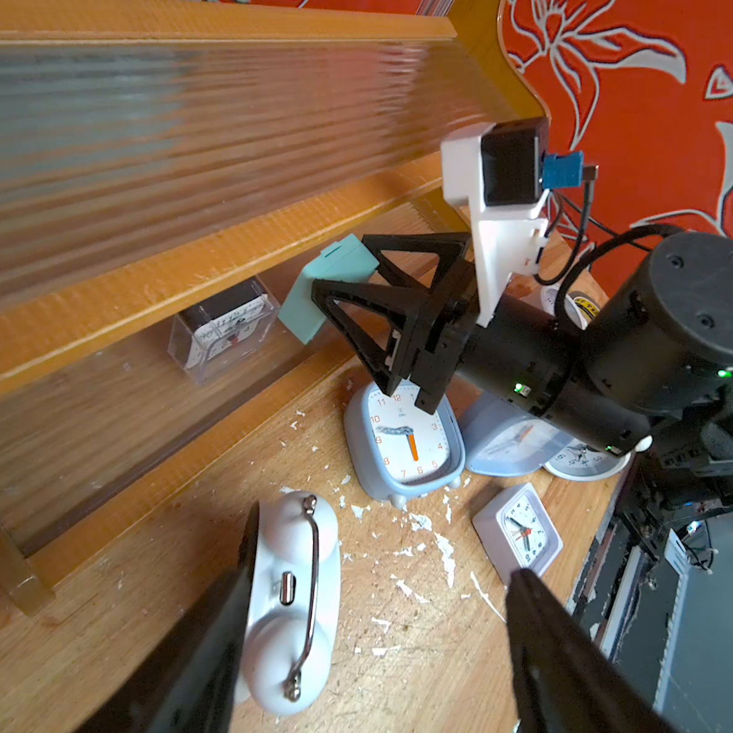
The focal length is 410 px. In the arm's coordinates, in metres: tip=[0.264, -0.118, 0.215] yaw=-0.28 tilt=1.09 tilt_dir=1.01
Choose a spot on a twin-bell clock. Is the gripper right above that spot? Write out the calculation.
Twin-bell clock: at (292, 603)
Going straight down, the gripper lands at: (214, 609)
Offset right in the picture: about 0.020 m
Offset up in the picture: about 0.000 m
Picture right, in the arm's axes = (cos(yaw), sin(yaw)) = (cos(-0.28), sin(-0.28)) = (0.961, -0.276)
Picture up, in the arm's axes = (-sin(yaw), cos(yaw)) = (0.276, 0.961)
Move = offset right * picture right + offset up * picture up = 0.020 * (0.961, -0.276) + 0.000 * (0.276, 0.961) = (0.019, -0.006) m
Goal = tip + move = (0.264, -0.118) + (0.019, -0.006) = (0.283, -0.124) m
Length of the move = sqrt(0.019^2 + (-0.006)^2) = 0.01992 m
Lined up (within 0.02 m)? 0.01992 < 0.02, so yes
